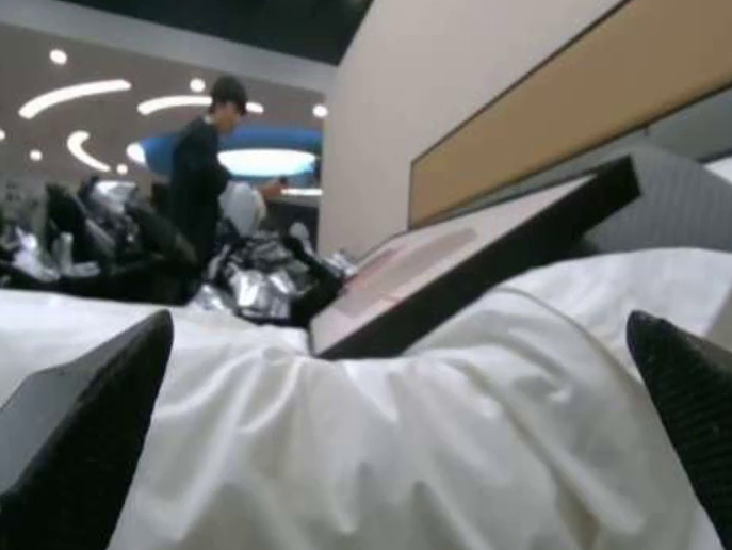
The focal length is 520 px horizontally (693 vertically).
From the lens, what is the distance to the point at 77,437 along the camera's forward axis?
0.081 meters

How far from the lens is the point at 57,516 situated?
0.248ft

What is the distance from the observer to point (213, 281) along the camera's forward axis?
0.886 m

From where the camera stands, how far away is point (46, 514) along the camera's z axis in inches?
2.88

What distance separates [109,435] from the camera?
0.090 meters

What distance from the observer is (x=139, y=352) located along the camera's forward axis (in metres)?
0.101

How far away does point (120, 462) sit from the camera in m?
0.094

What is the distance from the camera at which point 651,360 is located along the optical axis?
112mm
